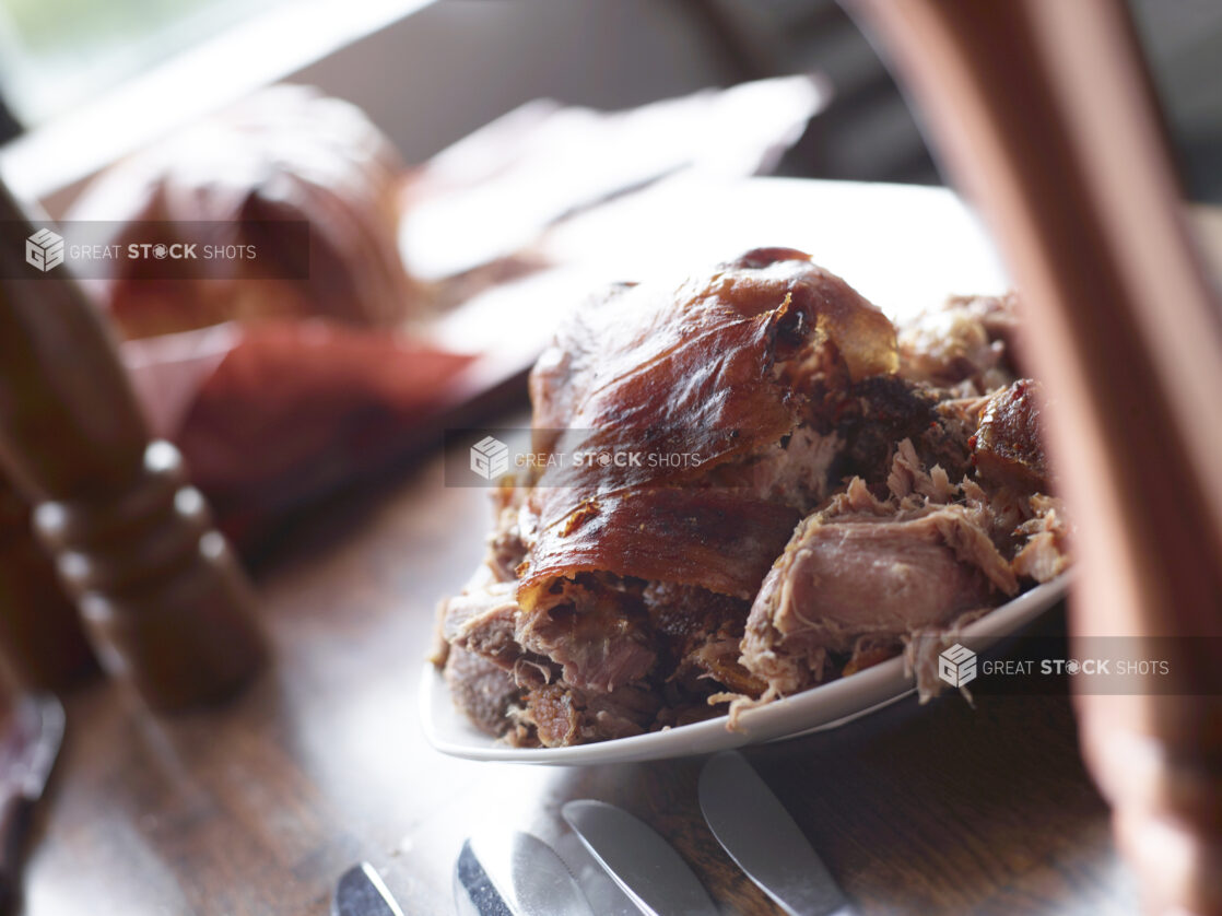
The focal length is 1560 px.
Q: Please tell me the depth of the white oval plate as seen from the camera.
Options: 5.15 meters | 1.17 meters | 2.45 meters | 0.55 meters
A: 0.55 meters
